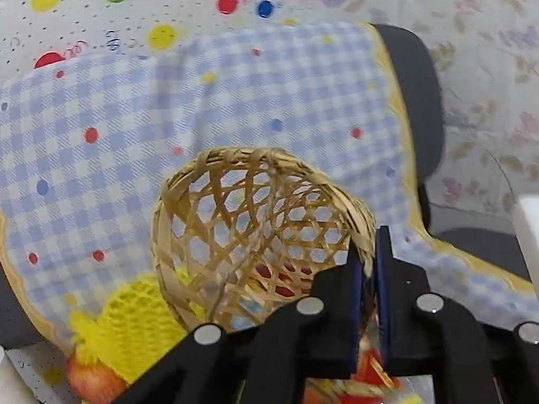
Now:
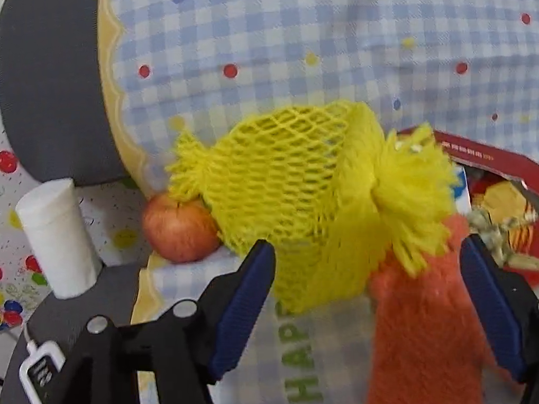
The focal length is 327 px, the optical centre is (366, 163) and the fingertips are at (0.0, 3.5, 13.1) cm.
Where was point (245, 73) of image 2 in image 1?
[110, 256]
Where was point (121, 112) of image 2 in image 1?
[25, 292]
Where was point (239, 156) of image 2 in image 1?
[118, 328]
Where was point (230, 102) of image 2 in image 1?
[106, 280]
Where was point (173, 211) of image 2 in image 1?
[89, 371]
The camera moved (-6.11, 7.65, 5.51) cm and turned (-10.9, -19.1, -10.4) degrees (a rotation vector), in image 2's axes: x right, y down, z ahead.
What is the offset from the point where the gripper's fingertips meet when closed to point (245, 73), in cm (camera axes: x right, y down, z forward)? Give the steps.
Same point in image 1: (110, 256)
Lens distortion: too large to triangulate
Depth by eye ~ 26.0 cm
Right of the camera ~ -10.4 cm
Down from the camera ~ -7.8 cm
From the fingertips = (right, down, depth) - fingertips = (-10.4, -7.8, 26.0) - (0.0, 3.5, 13.1) = (-10.4, -11.3, 12.9) cm
Between the fingers? no
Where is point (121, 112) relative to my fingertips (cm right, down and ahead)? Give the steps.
Same point in image 1: (25, 292)
Lens distortion: too large to triangulate
Depth by eye ~ 23.6 cm
Right of the camera ~ -22.6 cm
Down from the camera ~ -4.7 cm
From the fingertips = (right, down, depth) - fingertips = (-22.6, -4.7, 23.6) - (0.0, 3.5, 13.1) = (-22.6, -8.2, 10.5) cm
Between the fingers? no
